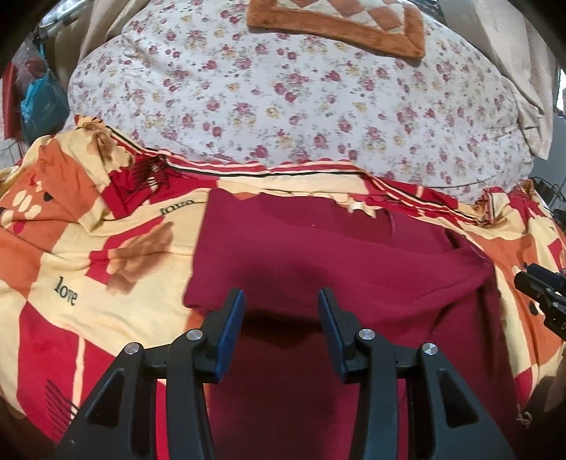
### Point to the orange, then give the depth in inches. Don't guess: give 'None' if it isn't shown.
None

### Find the distance between point (168, 279) and the camera.
7.8 inches

### Where in the image do you see a floral duvet, and how far from the camera (in inches)? Don't guess: give 'None' if it isn't shown.
(283, 105), 13.8 inches

### distance point (195, 219) and point (200, 373)
9.5 inches

